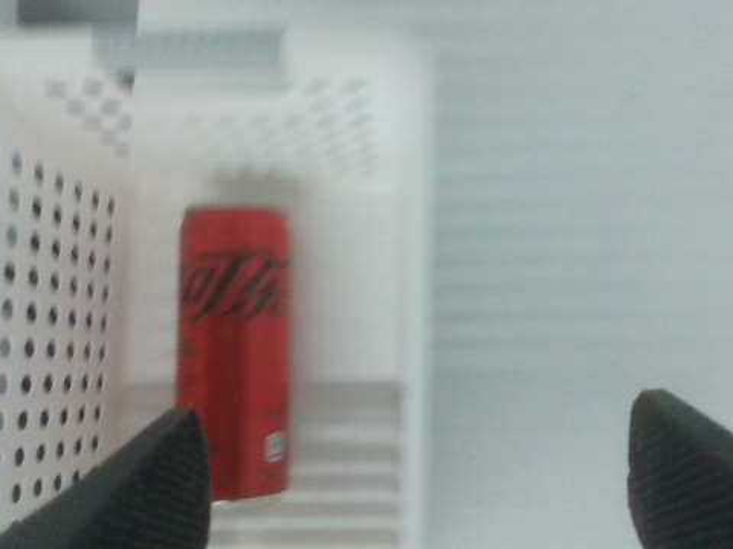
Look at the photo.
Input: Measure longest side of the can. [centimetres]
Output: roughly 12.6 cm
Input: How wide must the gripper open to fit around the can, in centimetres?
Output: roughly 4.9 cm
